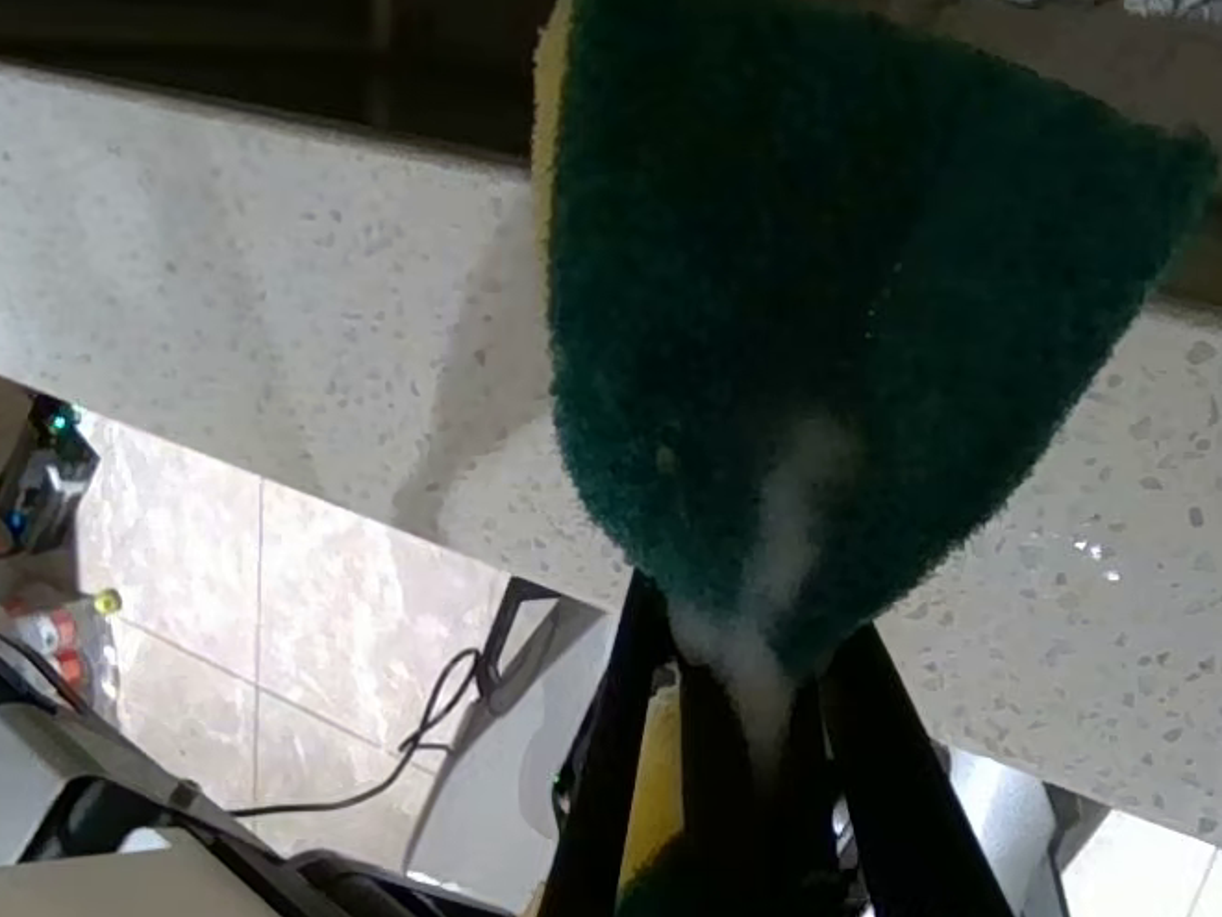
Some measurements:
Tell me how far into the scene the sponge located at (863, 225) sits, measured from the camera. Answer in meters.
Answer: The camera is 0.09 metres from the sponge located at (863, 225).
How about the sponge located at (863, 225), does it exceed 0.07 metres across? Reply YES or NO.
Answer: NO
